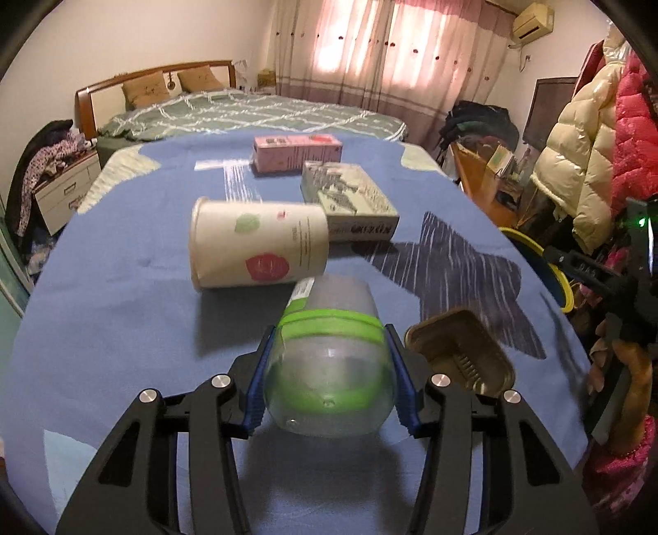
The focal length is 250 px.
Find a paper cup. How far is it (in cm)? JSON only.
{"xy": [241, 244], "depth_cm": 13.8}
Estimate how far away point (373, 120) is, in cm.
170.8
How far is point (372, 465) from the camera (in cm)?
10.5
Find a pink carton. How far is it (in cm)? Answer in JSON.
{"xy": [275, 153], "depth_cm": 30.6}
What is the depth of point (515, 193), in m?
1.142
